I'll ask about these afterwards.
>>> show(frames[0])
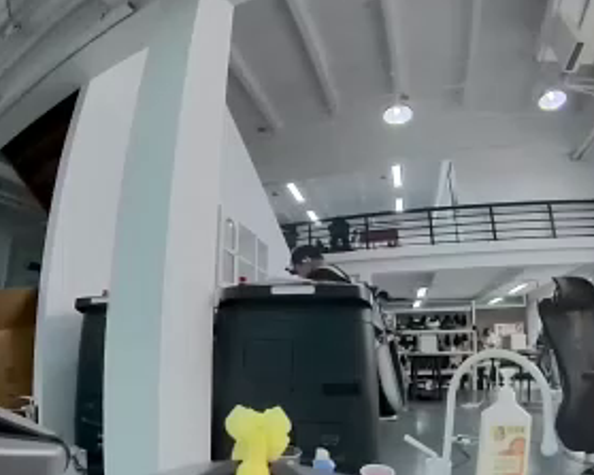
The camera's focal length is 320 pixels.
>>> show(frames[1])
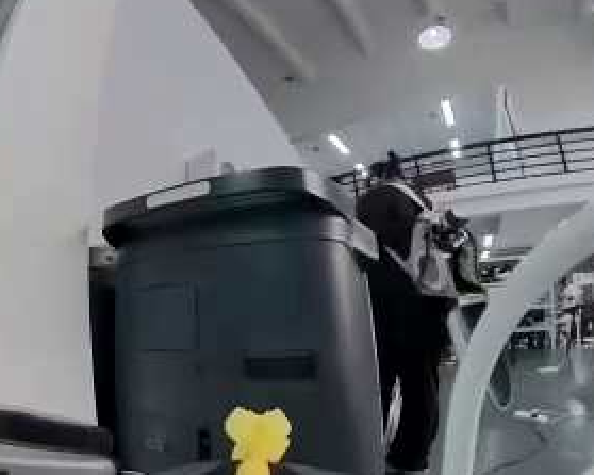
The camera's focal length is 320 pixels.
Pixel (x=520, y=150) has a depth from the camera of 4.71 metres.
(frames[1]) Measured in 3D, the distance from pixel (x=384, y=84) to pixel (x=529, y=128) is 2.56 metres.
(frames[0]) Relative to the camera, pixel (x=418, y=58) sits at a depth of 5.00 metres.
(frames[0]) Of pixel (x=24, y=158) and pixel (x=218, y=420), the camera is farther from pixel (x=24, y=158).
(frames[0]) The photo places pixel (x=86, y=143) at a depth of 1.58 metres.
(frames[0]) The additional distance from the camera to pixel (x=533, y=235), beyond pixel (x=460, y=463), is 3.48 metres.
